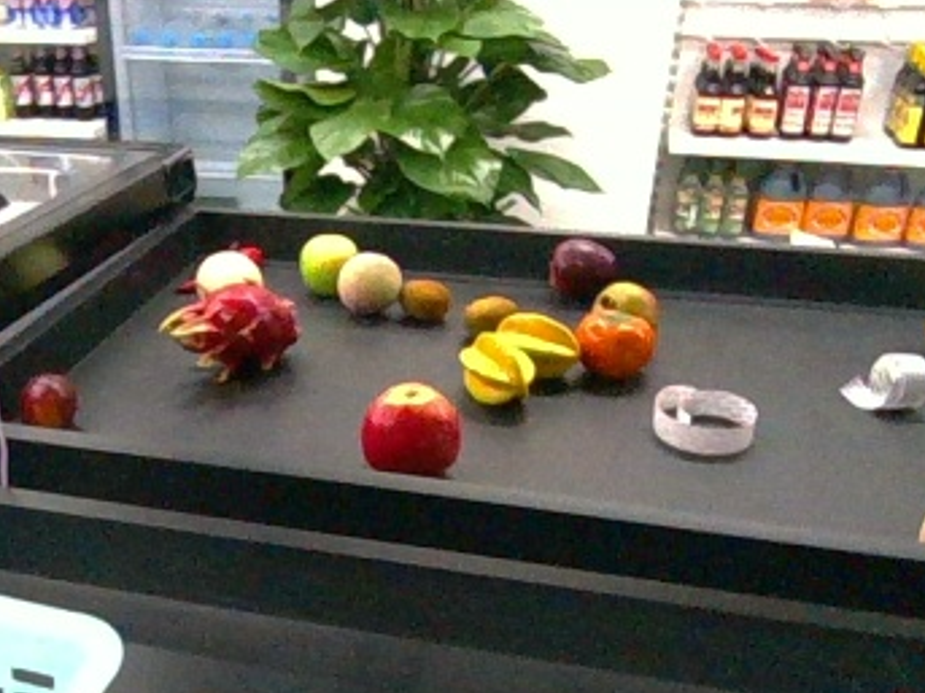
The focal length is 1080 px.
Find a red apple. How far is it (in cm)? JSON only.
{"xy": [411, 430], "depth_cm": 97.9}
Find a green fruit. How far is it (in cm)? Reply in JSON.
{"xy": [327, 254], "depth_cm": 139.9}
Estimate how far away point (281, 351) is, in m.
1.21
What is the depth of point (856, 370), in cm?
118.3
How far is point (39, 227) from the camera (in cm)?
126.8
